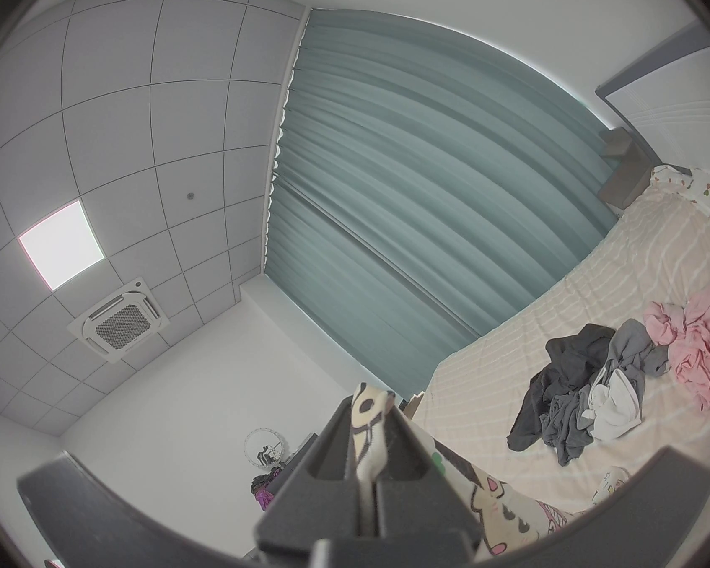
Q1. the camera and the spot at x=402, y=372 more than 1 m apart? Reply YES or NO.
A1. YES

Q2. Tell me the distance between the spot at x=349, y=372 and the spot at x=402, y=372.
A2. 0.7 m

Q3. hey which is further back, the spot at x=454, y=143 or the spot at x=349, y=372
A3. The spot at x=349, y=372

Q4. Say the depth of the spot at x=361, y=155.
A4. 1.5 m

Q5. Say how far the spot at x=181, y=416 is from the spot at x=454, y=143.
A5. 3.9 m

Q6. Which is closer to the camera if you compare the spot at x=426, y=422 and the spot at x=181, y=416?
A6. The spot at x=426, y=422

